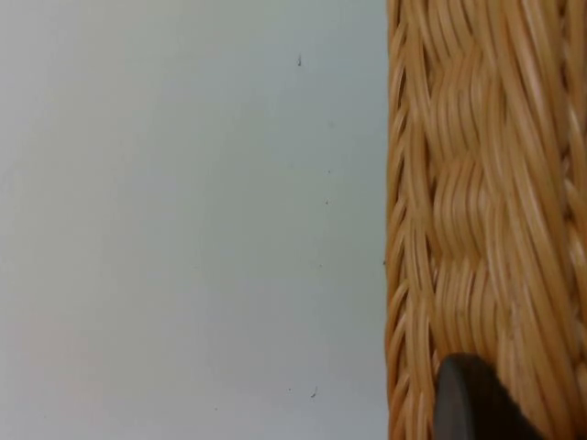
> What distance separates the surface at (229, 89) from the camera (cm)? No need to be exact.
Around 30 cm
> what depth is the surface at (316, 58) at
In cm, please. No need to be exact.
Around 32 cm
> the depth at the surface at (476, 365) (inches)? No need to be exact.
Around 4 in
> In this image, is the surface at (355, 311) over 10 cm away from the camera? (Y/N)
Y
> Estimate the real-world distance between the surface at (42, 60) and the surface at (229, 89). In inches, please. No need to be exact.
Around 4 in
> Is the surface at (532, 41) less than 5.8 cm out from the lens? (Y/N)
N
